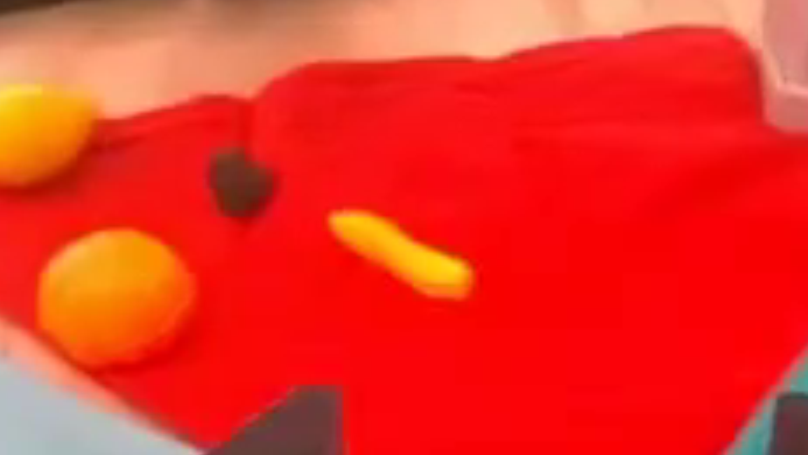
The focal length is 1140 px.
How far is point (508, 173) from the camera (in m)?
0.450
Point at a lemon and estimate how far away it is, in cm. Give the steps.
Position in the image: (22, 141)
Opposite edges: (24, 85), (24, 187)
Apparent span = 187 − 85 = 102 px
Real span ≈ 4.3 cm
Distance from the camera = focal length × real span ÷ apparent span = 1140 × 4.3 ÷ 102 = 48.1 cm
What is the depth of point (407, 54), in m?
0.538
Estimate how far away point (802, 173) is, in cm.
41.3
